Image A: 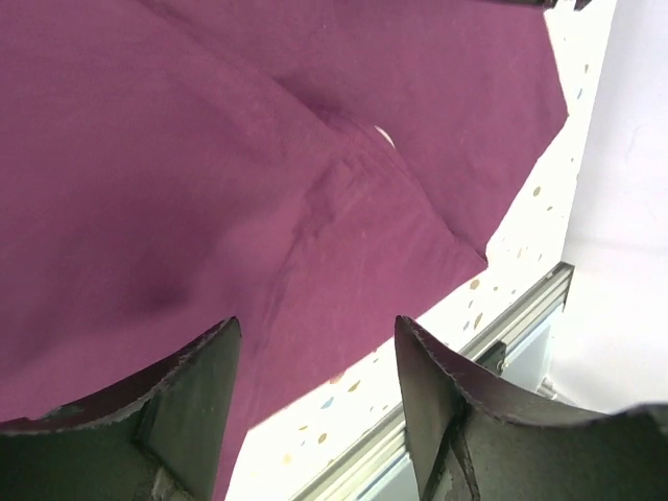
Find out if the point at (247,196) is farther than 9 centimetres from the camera yes
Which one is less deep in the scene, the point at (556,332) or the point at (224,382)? the point at (224,382)
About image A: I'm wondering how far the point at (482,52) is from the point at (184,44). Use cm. 24.1 centimetres
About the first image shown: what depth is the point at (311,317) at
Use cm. 24.9 centimetres
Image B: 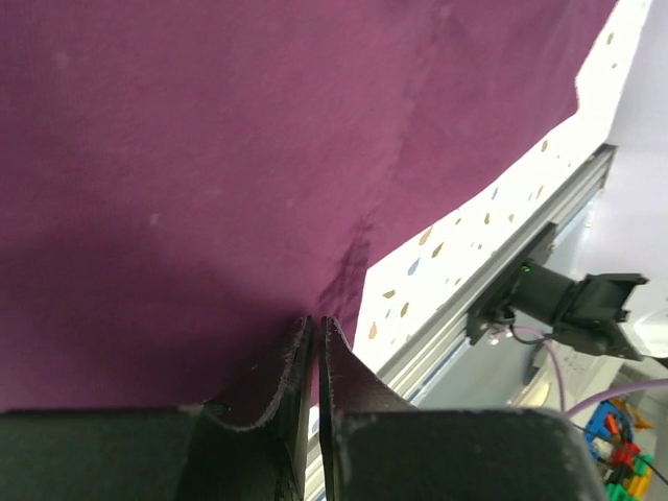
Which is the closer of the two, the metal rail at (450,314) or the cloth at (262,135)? the cloth
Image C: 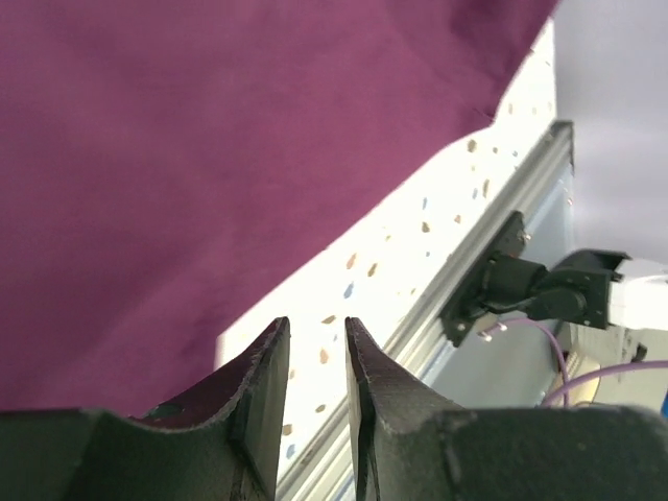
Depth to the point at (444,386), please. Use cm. 51.7 centimetres
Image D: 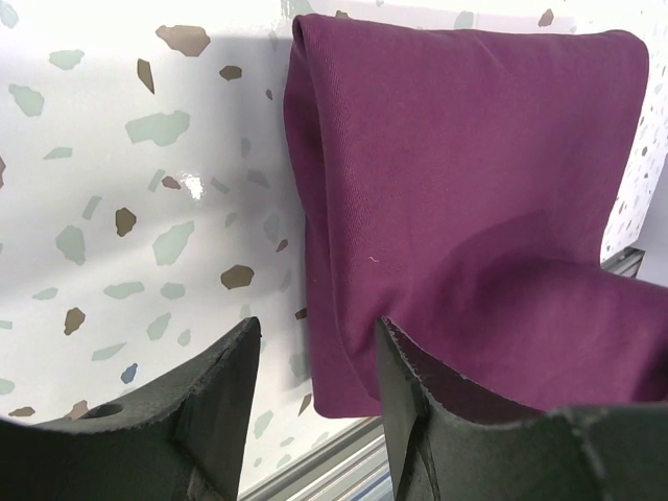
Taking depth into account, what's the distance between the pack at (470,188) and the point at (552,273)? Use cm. 8.8 centimetres
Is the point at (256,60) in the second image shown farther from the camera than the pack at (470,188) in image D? no
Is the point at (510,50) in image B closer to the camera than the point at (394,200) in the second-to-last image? yes
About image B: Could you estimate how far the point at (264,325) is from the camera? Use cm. 14.7 centimetres
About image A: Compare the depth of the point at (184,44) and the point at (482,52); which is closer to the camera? the point at (184,44)
